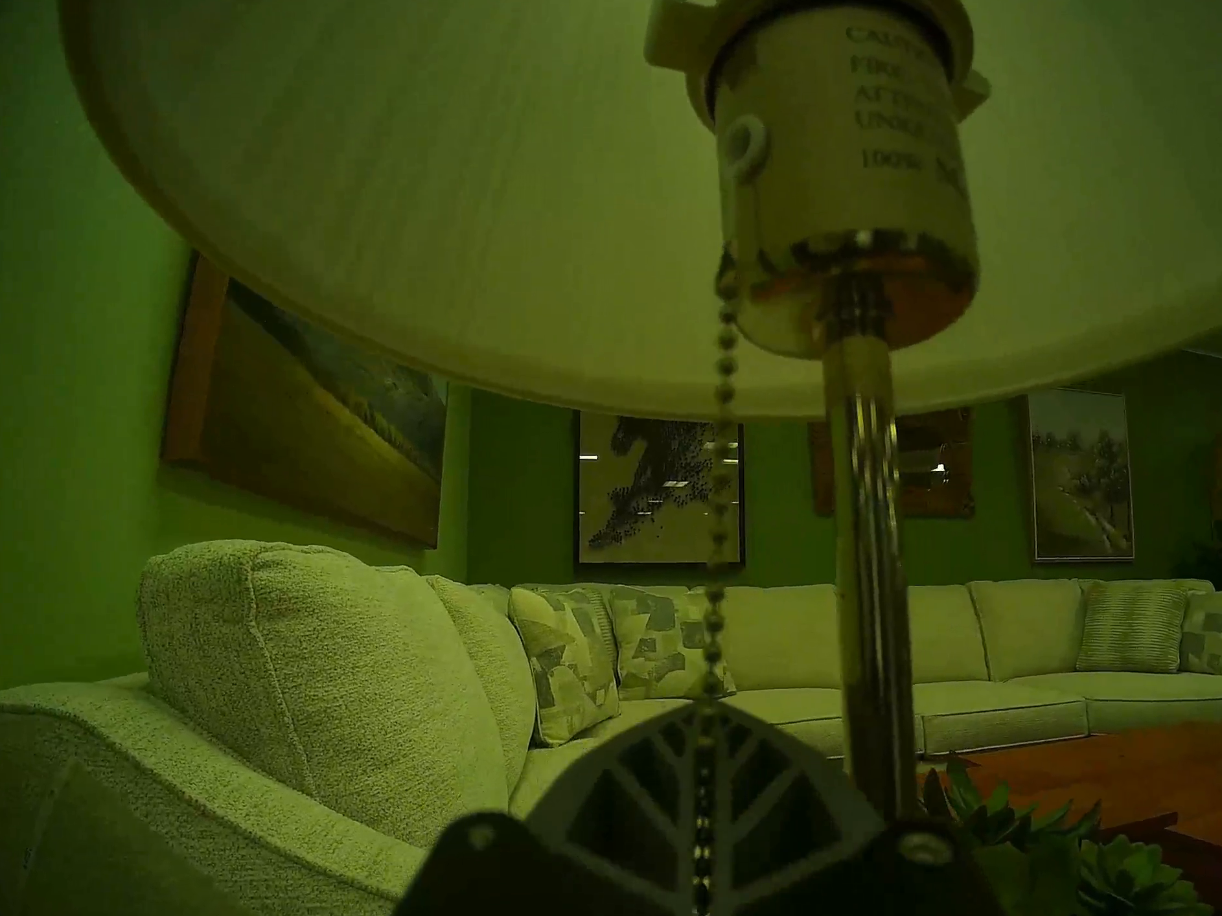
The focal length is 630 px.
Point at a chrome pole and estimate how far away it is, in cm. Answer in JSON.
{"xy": [871, 592], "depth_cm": 10.5}
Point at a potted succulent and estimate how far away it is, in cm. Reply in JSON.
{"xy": [1101, 913], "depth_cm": 25.0}
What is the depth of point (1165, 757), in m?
1.428
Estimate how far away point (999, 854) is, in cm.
28.5
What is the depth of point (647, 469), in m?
2.759
